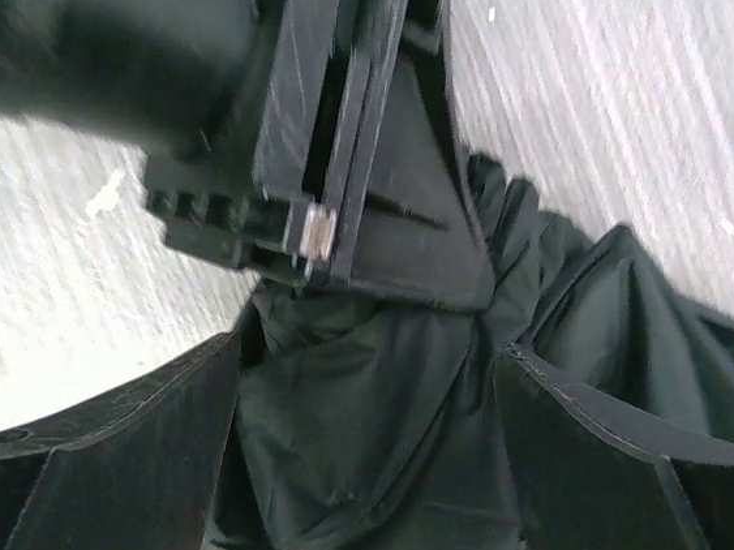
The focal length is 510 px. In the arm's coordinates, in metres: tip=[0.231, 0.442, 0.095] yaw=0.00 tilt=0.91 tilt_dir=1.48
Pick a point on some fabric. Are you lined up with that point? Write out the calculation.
Fabric: pixel (367, 460)
Where the gripper would land if lowered straight down: (358, 343)
Offset right in the picture ≈ 0.003 m
Offset up in the picture ≈ -0.039 m
Picture right, in the arm's axes = (cos(yaw), sin(yaw)) = (cos(0.00), sin(0.00)) = (1.000, 0.000)
Picture up, in the arm's axes = (-sin(yaw), cos(yaw)) = (0.000, 1.000)
Move = offset right · picture right + offset up · picture up = 0.003 · (1.000, 0.000) + (-0.039) · (0.000, 1.000) = (0.003, -0.039) m
New position = tip + move = (0.231, 0.442) + (0.003, -0.039) = (0.234, 0.403) m
Distance to move = √(0.003² + (-0.039)²) = 0.039 m
Lined up (within 0.02 m)? 0.039 ≥ 0.02, so no
